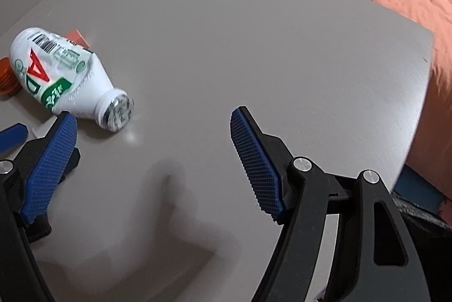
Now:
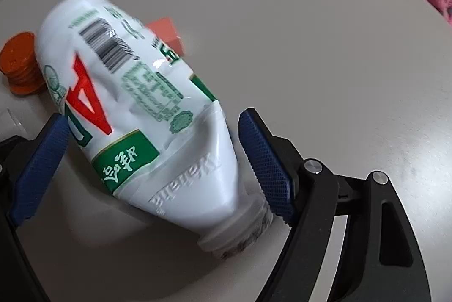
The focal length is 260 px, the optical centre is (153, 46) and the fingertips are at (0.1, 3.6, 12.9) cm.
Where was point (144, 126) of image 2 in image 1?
[64, 74]
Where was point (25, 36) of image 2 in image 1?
[3, 59]
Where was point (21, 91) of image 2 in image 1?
[6, 92]
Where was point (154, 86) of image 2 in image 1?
[67, 54]
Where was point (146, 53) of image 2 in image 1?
[63, 42]
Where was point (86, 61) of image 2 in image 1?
[36, 51]
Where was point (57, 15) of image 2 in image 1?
[19, 37]
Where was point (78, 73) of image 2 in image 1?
[32, 58]
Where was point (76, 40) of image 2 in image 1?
[31, 43]
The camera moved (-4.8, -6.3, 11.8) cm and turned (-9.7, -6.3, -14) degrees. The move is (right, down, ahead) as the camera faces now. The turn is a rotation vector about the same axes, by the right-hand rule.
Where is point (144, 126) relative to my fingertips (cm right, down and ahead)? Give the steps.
Match in image 1: (64, 74)
Lens distortion: small
Corrected for the turn = (64, 74) rotated by (9.7, 6.3, 14) degrees = (96, 12)
Parallax in y = 12 - 126 = -114 px
Pixels from centre = 12 - 46 = -34 px
Depth = (focal length · move down - pixels from centre · move ahead) / parallax = (260 · (-6.3) - (-34) · 11.8) / (-114) = (-1638 - (-401.2)) / (-114) = -1236.8 / (-114) = 10.8 cm
Right of the camera = (x - centre x) · depth / focal length = (144 - 153) · 10.8 / 260 = -0.4 cm
Down from the camera = (y - centre y) · depth / focal length = (126 - 46) · 10.8 / 260 = 3.3 cm
Offset = (right, down, depth) - fingertips = (-0.4, 3.3, 10.8) - (0.1, 3.6, 12.9) = (-0.5, -0.3, -2.1) cm
Between the fingers? yes
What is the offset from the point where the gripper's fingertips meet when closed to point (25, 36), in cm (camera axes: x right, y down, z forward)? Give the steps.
Match in image 1: (3, 59)
Lens distortion: noticeable, but triangulation still works here
Corrected for the turn = (3, 59) rotated by (9.7, 6.3, 14) degrees = (43, -16)
Parallax in y = -16 - 36 = -52 px
Pixels from centre = -16 - 46 = -62 px
Depth = (focal length · move down - pixels from centre · move ahead) / parallax = (260 · (-6.3) - (-62) · 11.8) / (-52) = (-1638 - (-731.6)) / (-52) = -906.4 / (-52) = 17.4 cm
Right of the camera ≈ -9.4 cm
Down from the camera ≈ -0.8 cm
Offset = (right, down, depth) - fingertips = (-9.4, -0.8, 17.4) - (0.1, 3.6, 12.9) = (-9.5, -4.4, 4.5) cm
Between the fingers? no
